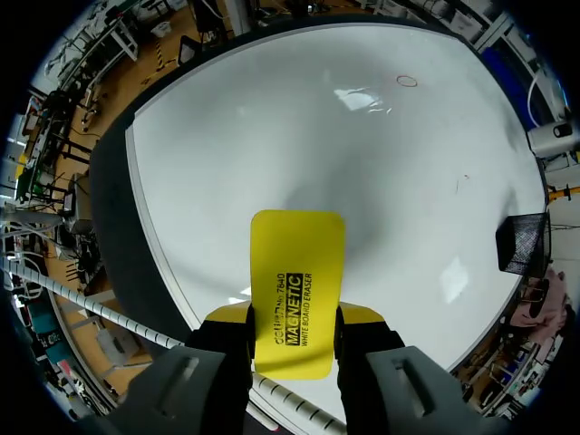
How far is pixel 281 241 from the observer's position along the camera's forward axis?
3.52 inches

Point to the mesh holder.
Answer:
[521, 246]

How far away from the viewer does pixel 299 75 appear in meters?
0.175

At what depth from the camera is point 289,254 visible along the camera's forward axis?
89 mm

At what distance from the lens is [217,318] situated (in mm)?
74

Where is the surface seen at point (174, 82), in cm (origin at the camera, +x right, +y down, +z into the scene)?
(-17.3, -20.0, 17.8)

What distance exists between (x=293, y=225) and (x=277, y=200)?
0.268 ft

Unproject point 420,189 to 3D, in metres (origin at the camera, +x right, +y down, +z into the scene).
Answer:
(0.131, -0.034, 0.167)

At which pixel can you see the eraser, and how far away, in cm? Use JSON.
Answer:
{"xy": [298, 273], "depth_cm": 8.9}

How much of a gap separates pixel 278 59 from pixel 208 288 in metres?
0.279

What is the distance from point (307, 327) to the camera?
8.6 cm

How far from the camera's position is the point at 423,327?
15.9cm

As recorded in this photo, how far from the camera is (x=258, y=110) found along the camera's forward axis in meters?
0.173

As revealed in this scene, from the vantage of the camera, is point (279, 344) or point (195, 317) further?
point (195, 317)

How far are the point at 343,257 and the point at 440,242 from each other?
15.5 centimetres

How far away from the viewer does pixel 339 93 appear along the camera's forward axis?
173mm

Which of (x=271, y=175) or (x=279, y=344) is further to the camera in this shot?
(x=271, y=175)

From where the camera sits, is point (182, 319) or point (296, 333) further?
point (182, 319)

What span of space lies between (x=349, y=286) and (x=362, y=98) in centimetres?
20.1
